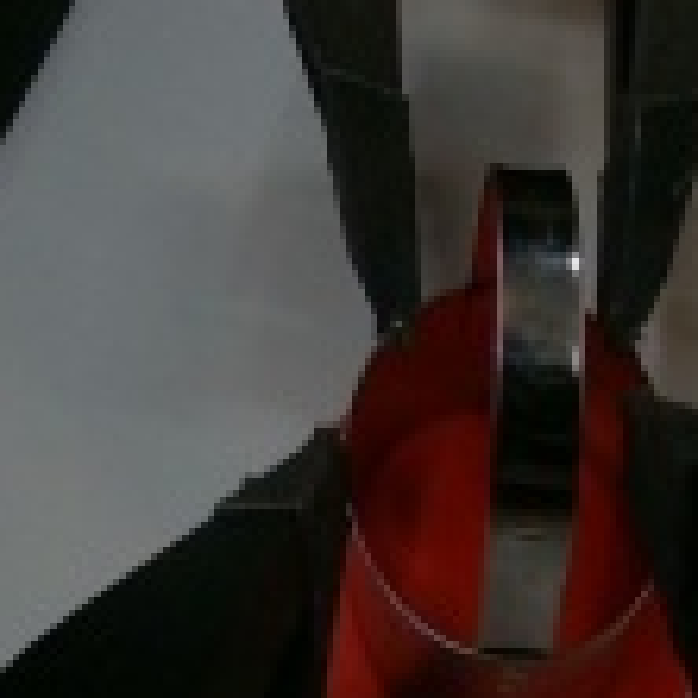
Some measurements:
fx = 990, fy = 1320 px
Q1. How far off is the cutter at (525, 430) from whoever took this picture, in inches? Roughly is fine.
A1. Approximately 5 inches

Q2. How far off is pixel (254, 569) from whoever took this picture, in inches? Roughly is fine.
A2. Approximately 4 inches

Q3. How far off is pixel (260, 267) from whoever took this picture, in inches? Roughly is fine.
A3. Approximately 9 inches

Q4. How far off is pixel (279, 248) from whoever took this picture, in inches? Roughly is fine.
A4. Approximately 9 inches

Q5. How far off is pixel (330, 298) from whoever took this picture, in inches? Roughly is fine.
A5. Approximately 9 inches

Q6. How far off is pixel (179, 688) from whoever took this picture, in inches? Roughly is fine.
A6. Approximately 3 inches

